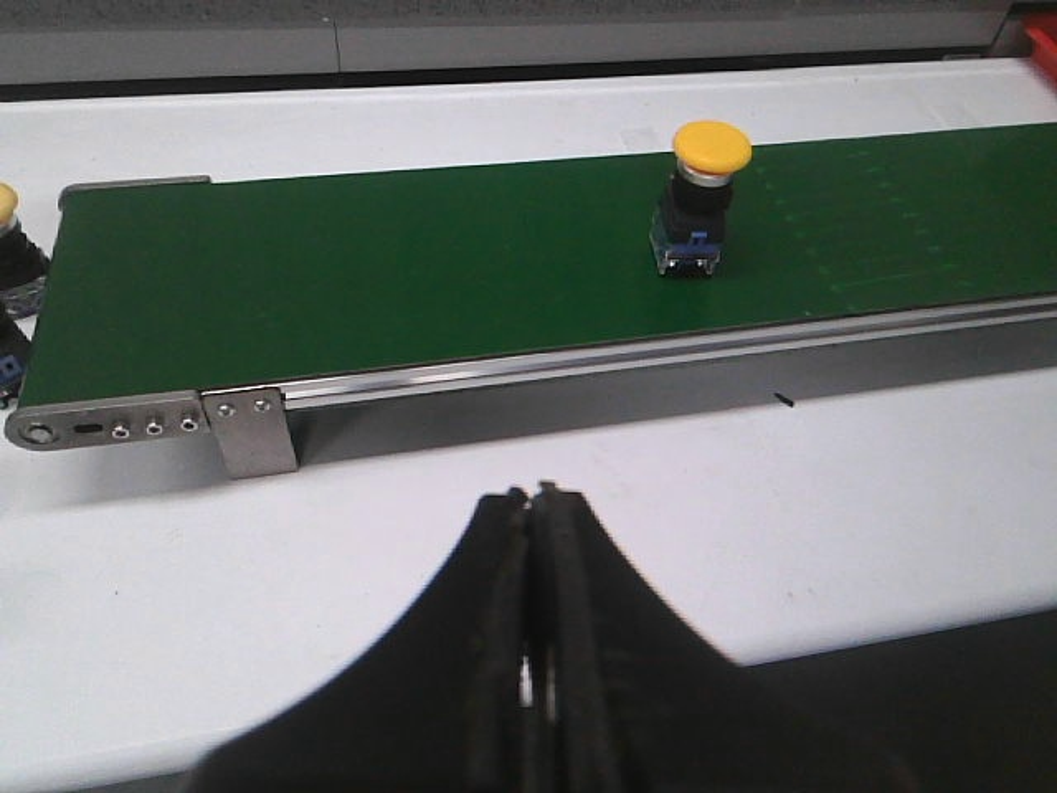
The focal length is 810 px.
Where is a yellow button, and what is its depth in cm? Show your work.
Location: (710, 147)
Edges: (674, 147), (750, 147)
Size in pixels = 750 - 674 = 76 px
Actual size: about 3.6 cm
Depth = focal length * actual size / size in pixels = 810 * 3.6 / 76 = 38.4 cm
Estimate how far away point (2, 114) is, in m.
0.59
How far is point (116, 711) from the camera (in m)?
0.34
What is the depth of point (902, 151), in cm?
52.0
